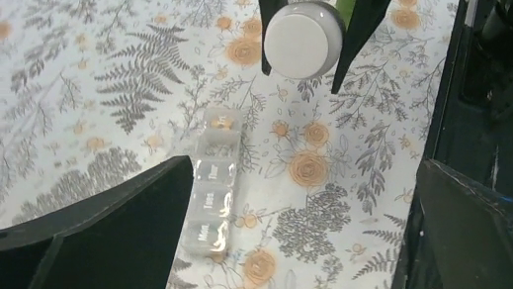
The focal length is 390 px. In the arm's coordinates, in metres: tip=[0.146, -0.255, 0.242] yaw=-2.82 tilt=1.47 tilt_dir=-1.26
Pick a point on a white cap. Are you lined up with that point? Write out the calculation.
White cap: pixel (303, 33)
Where the gripper would land if it went straight down: (291, 286)
Error right in the picture: about -0.001 m
Error up in the picture: about 0.098 m
Picture right, in the arm's axes = (cos(yaw), sin(yaw)) = (cos(-2.82), sin(-2.82)) = (-0.949, -0.316)
Picture up, in the arm's axes = (-sin(yaw), cos(yaw)) = (0.316, -0.949)
Move = error right * picture right + error up * picture up = -0.001 * (-0.949, -0.316) + 0.098 * (0.316, -0.949) = (0.032, -0.093) m
Goal = tip + move = (0.146, -0.255) + (0.032, -0.093) = (0.178, -0.348) m
Distance to move = sqrt(0.032^2 + (-0.093)^2) = 0.098 m
Lined up (within 0.02 m)? 0.098 >= 0.02, so no
